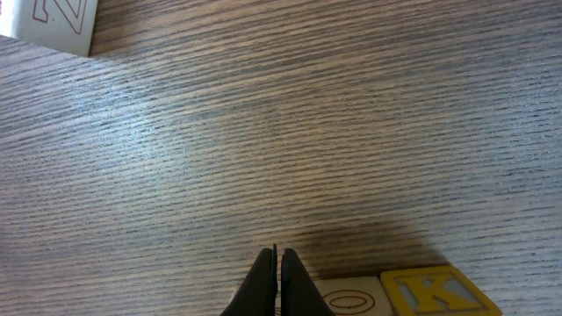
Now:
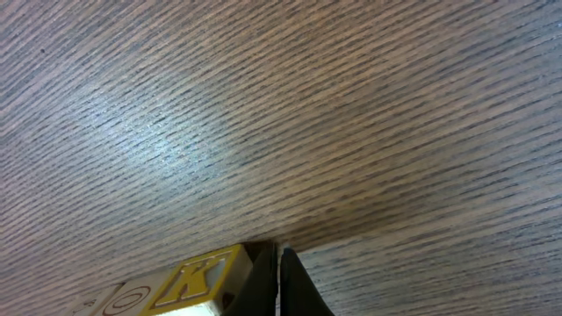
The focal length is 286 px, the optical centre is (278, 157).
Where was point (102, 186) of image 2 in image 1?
[342, 177]
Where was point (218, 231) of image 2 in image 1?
[442, 247]
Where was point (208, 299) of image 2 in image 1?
[499, 314]
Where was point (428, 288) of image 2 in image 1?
out of view
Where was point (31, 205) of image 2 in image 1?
[244, 176]
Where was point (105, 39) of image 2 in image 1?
[422, 51]
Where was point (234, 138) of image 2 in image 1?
[500, 170]
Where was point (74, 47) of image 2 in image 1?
[386, 46]
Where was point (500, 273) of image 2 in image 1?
out of view
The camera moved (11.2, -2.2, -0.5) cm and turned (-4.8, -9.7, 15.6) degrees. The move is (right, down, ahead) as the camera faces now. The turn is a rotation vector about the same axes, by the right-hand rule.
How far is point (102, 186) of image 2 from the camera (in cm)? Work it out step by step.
Match in image 1: (342, 177)
Lens distortion: small
Without the rotation = (342, 177) rotated by (4.8, 9.7, -15.6) degrees = (395, 128)
Shift in x = 395 - 102 = 293 px
Pixels from centre = 395 - 278 = 117 px
Depth = (focal length * move right - pixels from centre * move ahead) / shift = (286 * 11.2 - 117 * (-0.5)) / 293 = (3203.2 - (-58.5)) / 293 = 3261.7 / 293 = 11.1 cm
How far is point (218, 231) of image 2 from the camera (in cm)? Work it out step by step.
Match in image 1: (442, 247)
Lens distortion: small
Without the rotation = (442, 247) rotated by (4.8, 9.7, -15.6) degrees = (528, 172)
Shift in x = 528 - 218 = 310 px
Pixels from centre = 528 - 278 = 250 px
Depth = (focal length * move right - pixels from centre * move ahead) / shift = (286 * 11.2 - 250 * (-0.5)) / 310 = (3203.2 - (-125)) / 310 = 3328.2 / 310 = 10.7 cm
